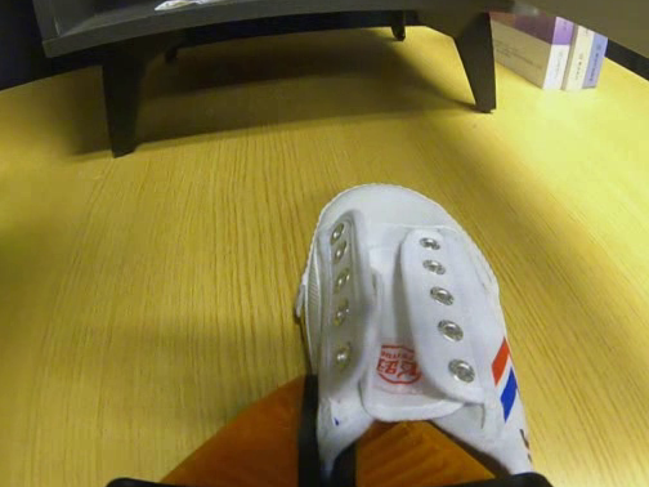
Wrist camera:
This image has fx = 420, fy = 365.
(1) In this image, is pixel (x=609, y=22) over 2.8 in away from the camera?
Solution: yes
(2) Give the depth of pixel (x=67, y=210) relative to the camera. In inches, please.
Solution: approximately 10.1 in
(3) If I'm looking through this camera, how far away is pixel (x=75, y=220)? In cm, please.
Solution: approximately 25.1 cm
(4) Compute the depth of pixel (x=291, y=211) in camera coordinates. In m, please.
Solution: approximately 0.256 m
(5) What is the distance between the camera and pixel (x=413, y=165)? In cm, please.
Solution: approximately 28.6 cm
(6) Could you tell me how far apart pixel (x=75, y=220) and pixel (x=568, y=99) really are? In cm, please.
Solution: approximately 47.2 cm
